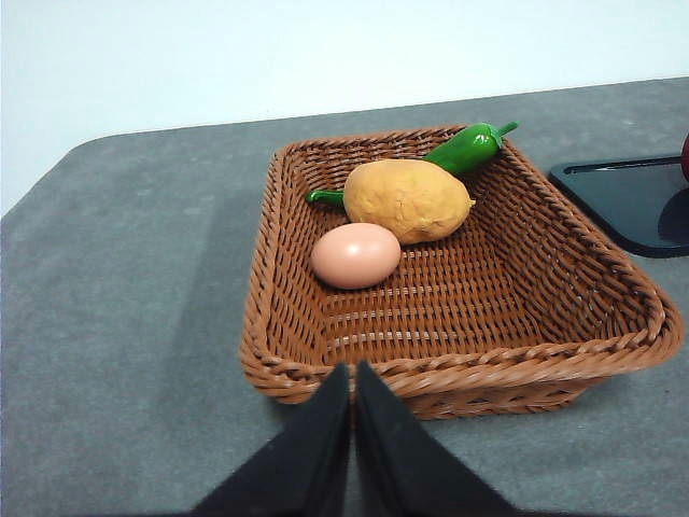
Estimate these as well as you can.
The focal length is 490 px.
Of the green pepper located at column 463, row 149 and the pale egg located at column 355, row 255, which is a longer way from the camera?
green pepper

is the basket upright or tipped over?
upright, open at the top

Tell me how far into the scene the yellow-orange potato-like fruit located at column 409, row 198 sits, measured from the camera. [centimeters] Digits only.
33.6

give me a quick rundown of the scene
A brown woven basket sits on a dark grey surface, holding a pale egg-shaped item, a lumpy yellow item and some green pepper-like produce. To its right is a black tray, with part of something red at the frame edge. Dark gripper fingers come in from the bottom, and the background is a plain pale colour.

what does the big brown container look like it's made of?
It looks like woven wicker or a wicker-style plastic.

